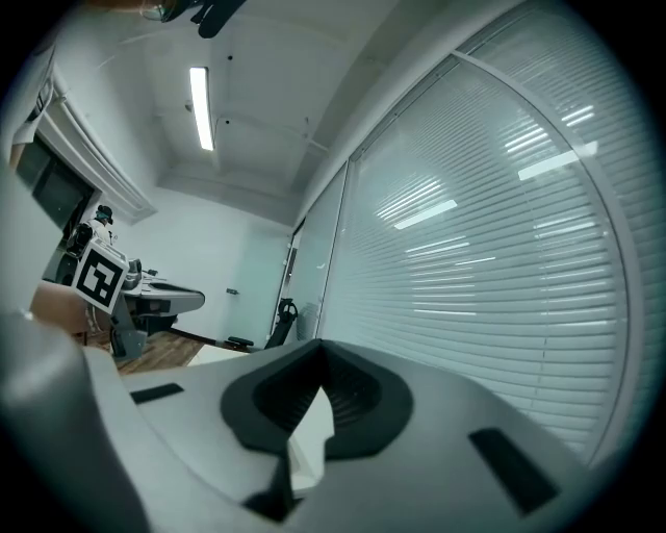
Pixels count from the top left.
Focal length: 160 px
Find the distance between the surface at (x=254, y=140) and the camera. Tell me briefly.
Estimated at 2.16 m.

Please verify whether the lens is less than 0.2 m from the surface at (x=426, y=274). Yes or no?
no

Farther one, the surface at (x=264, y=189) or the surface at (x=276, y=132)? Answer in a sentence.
The surface at (x=264, y=189) lies farther out.

